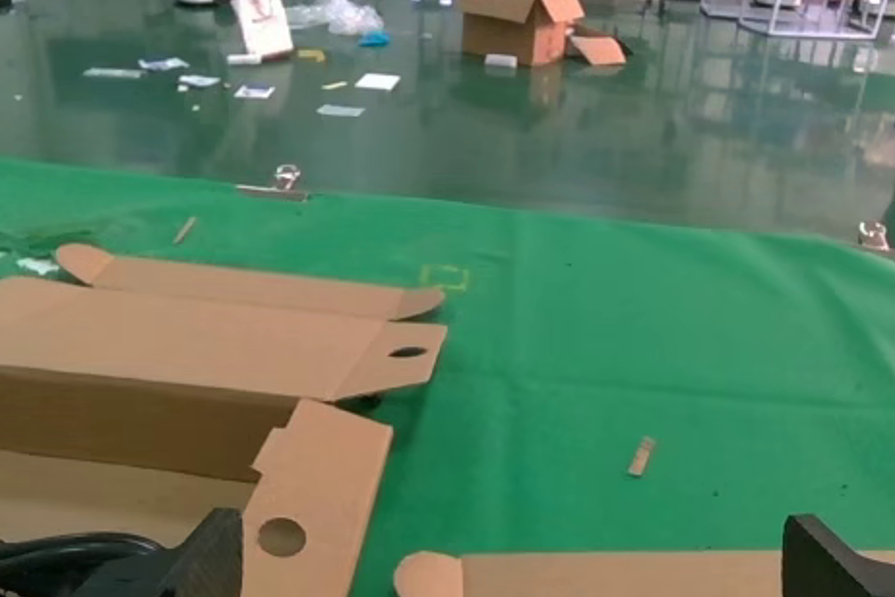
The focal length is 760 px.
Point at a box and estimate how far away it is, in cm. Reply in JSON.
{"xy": [522, 26], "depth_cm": 401.7}
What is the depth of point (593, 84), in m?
3.890
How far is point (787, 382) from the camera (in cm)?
52.3
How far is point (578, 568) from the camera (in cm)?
36.9
